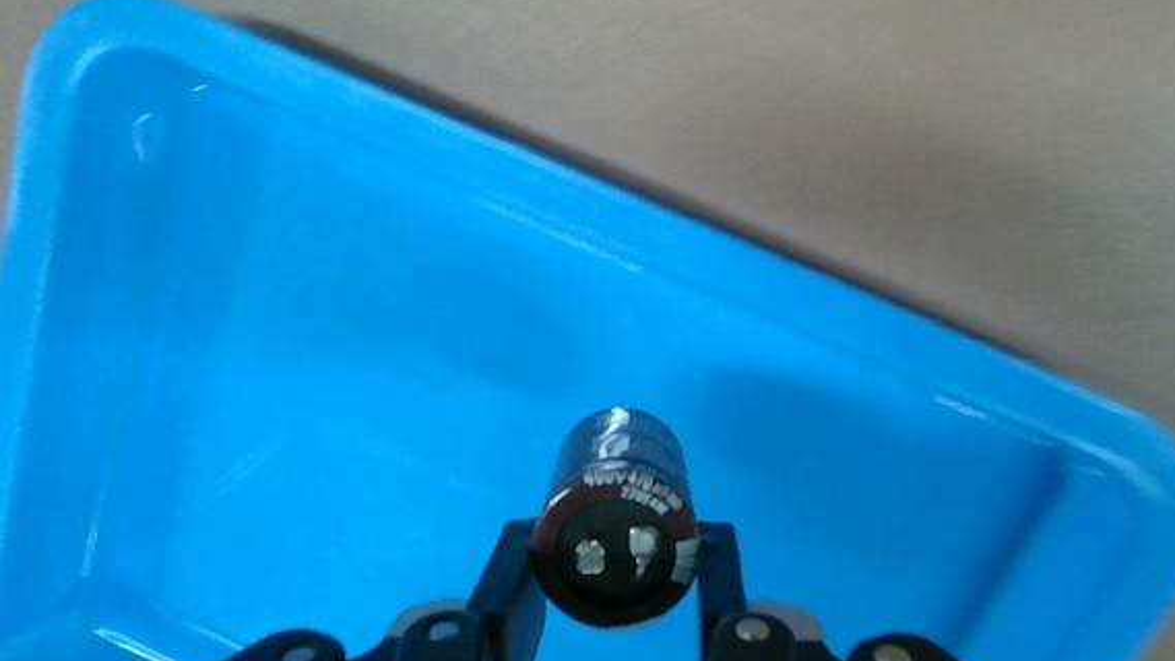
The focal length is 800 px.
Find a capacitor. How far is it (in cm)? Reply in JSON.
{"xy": [612, 519], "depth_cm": 14.4}
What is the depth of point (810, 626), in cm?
14.1
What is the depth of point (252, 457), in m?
0.27
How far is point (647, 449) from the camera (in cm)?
16.2
